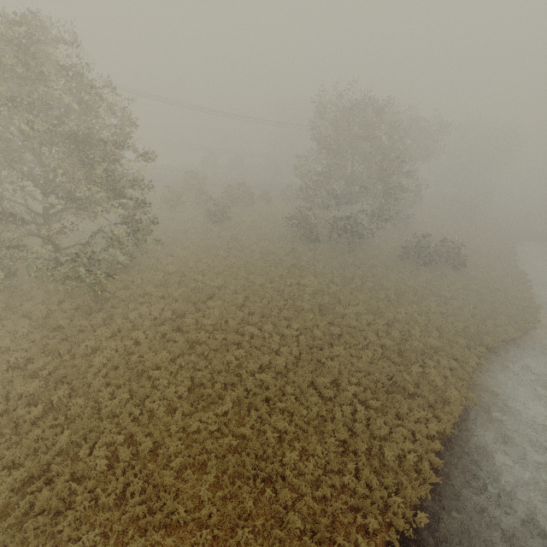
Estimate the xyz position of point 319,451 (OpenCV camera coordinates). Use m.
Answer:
(1.92, 7.47, 11.46)

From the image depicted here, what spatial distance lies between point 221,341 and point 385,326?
11669mm

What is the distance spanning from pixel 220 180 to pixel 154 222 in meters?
33.0

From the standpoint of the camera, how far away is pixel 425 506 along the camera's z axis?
10.6 m

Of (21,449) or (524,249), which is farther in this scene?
(524,249)

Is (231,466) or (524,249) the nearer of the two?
(231,466)

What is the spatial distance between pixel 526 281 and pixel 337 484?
3448 centimetres

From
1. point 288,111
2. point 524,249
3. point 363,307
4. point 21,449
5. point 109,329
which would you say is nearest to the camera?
point 21,449

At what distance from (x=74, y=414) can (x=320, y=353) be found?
12.0 metres

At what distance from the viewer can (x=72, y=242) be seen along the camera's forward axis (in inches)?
871

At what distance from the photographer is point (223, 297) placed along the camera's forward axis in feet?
63.7

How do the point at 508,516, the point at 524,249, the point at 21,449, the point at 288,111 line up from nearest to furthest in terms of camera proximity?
the point at 21,449
the point at 508,516
the point at 524,249
the point at 288,111

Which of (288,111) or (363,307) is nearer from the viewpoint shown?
(363,307)

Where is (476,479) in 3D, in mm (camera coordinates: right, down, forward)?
(8837, 8948, 11906)

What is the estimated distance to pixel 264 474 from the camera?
1020 centimetres

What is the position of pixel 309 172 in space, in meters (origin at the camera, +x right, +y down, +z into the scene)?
(4.17, -11.62, 31.38)

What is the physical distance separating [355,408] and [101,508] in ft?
35.2

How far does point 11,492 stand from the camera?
8.73m

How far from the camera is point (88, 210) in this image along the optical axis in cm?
1375

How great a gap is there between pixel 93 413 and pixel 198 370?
183 inches

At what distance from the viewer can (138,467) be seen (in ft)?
32.7
